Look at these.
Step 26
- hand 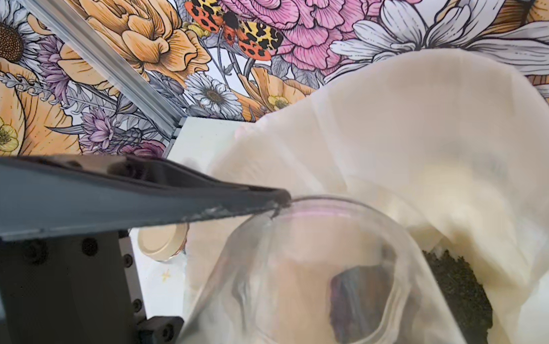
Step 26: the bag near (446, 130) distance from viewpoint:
26.1 cm.
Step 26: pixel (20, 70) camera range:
65.6 cm.
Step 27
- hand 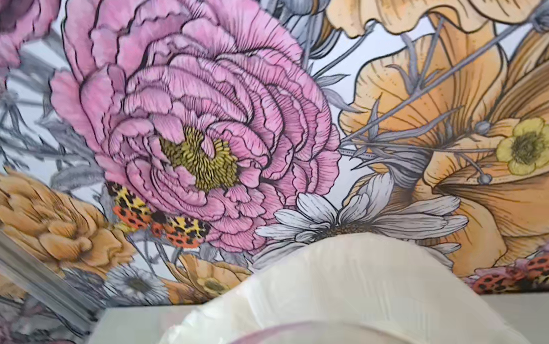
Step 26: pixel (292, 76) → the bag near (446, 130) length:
35.3 cm.
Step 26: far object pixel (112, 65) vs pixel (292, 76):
Pixel (112, 65).
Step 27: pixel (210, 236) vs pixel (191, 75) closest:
Pixel (191, 75).
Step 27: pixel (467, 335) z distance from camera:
18.4 cm.
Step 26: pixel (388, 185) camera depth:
30.9 cm.
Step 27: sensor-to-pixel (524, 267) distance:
42.9 cm.
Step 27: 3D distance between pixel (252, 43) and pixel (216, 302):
22.8 cm.
